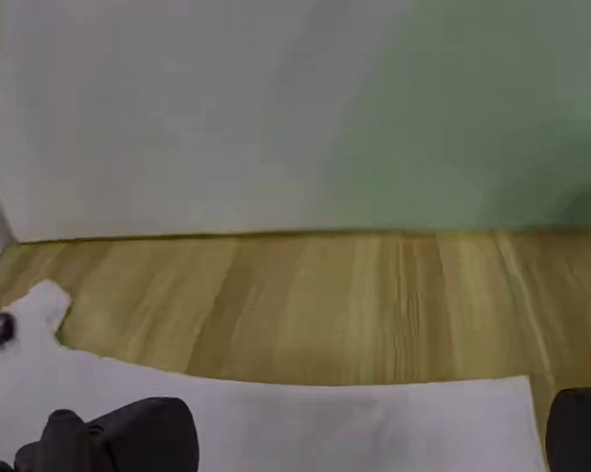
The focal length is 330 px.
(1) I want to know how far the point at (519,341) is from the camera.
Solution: 219 millimetres
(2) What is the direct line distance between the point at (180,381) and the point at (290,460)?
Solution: 121 millimetres
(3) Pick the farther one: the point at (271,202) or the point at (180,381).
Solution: the point at (271,202)
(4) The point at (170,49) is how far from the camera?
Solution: 299 millimetres
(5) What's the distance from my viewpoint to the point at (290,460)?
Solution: 198 millimetres
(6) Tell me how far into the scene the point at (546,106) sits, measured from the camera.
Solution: 239 millimetres
